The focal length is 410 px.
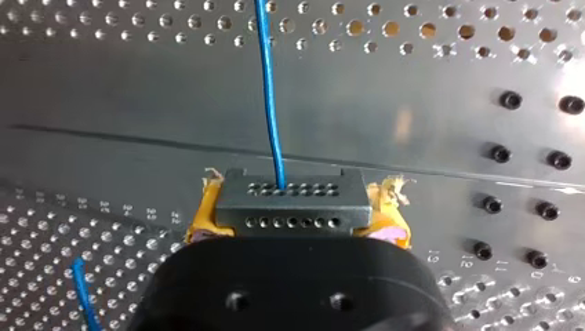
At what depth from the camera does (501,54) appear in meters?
0.223

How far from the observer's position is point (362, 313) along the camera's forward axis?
69 millimetres

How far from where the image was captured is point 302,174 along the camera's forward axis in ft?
0.883

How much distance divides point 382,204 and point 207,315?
0.227ft

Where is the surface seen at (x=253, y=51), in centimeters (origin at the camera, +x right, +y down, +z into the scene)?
(-2.4, -7.4, 25.6)

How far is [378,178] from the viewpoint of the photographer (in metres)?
0.258

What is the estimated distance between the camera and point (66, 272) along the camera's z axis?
345mm

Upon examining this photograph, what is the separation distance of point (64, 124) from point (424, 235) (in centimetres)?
26.6

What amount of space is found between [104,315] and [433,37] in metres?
0.326

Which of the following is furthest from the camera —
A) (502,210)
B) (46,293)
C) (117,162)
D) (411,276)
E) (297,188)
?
(46,293)

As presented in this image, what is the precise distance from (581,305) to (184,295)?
0.267 metres

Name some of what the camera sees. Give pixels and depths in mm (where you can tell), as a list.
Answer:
- thin blue cable [272,90]
- dark grey rectangular plastic connector [290,200]: 116 mm

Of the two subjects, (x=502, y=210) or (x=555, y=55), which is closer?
(x=555, y=55)

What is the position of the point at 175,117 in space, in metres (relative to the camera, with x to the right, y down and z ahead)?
(-0.079, -0.036, 0.282)

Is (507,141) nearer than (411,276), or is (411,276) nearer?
(411,276)

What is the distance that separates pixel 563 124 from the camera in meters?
0.225

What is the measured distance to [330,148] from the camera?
260 millimetres

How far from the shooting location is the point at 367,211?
0.113 m
